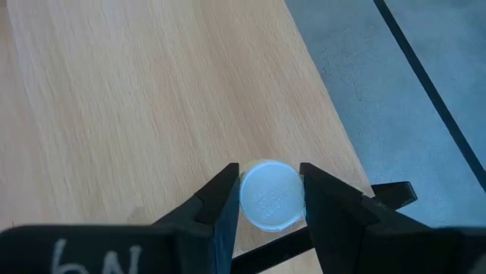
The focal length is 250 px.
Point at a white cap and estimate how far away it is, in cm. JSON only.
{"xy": [272, 185], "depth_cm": 9.5}
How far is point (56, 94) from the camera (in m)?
0.159
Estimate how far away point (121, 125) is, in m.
0.159
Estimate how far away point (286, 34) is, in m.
0.192
